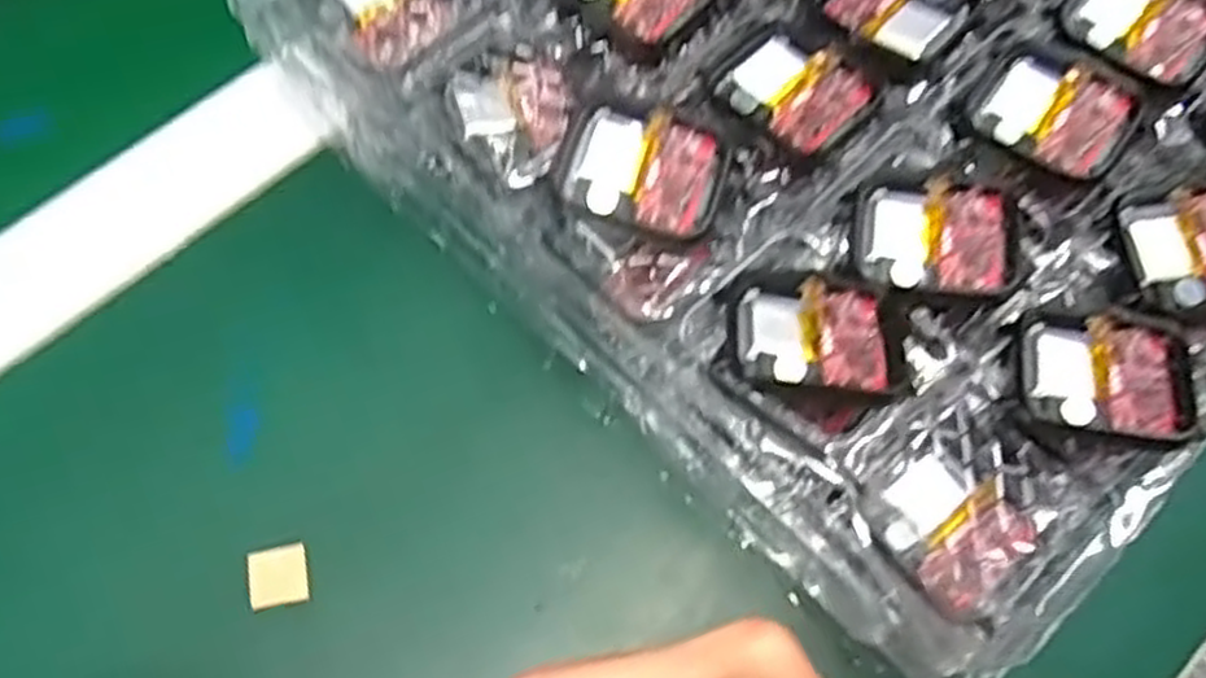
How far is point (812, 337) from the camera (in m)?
0.235
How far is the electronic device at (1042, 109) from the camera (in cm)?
27.6
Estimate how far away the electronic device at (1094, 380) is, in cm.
24.8
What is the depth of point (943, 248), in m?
0.258
